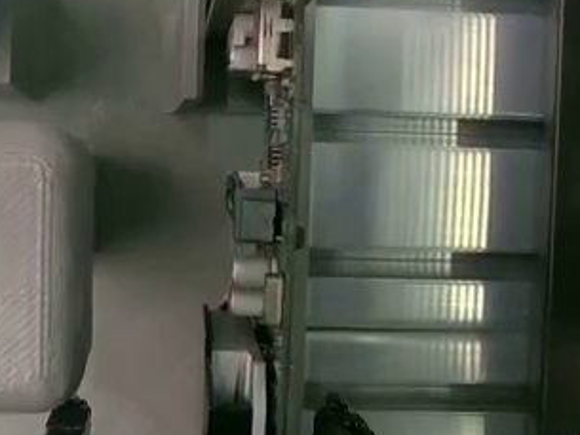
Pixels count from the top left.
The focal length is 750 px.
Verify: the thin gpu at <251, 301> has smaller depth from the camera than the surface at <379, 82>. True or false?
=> true
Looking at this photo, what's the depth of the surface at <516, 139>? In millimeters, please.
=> about 234 mm
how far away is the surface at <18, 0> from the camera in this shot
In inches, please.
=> about 6.6 in
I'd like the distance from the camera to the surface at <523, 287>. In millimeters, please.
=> about 237 mm
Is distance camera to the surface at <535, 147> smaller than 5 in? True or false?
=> false
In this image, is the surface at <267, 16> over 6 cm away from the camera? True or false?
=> true
